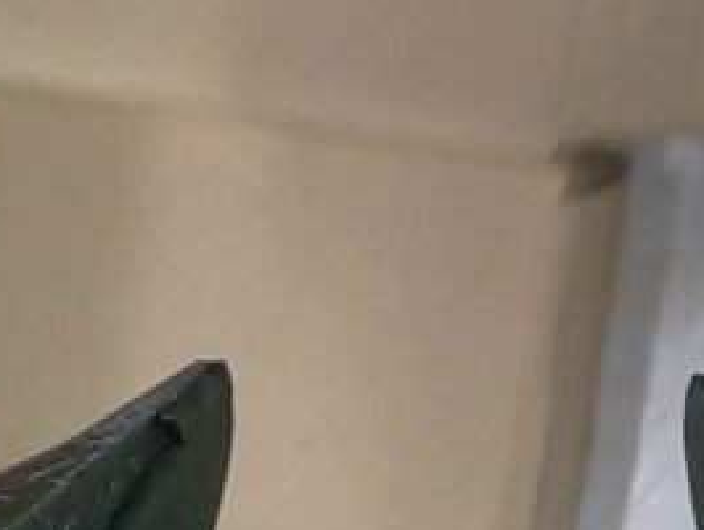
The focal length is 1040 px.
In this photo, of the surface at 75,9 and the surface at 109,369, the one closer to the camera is the surface at 75,9.
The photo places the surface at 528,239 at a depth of 26.5 centimeters.
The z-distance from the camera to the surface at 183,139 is 30.5 centimeters.
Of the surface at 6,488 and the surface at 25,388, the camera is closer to the surface at 6,488.
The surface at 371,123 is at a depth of 20.7 centimeters.
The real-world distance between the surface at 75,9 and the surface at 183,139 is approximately 6.9 centimeters.
